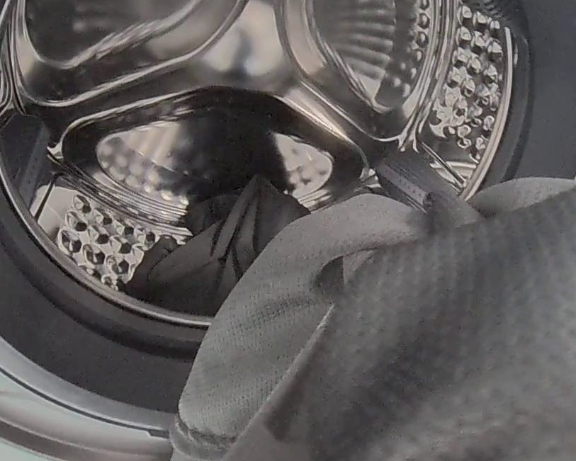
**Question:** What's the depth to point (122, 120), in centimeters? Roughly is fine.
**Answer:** It's roughly 39cm from the lens.

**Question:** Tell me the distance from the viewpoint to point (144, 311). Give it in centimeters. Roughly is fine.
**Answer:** It's roughly 26cm from the lens.

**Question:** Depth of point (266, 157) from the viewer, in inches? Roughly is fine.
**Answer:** Somewhere near 18in.

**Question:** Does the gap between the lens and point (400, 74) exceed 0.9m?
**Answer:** No.

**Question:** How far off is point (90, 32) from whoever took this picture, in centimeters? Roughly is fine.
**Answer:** Estimated at 31cm.

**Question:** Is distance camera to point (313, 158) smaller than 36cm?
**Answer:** No.

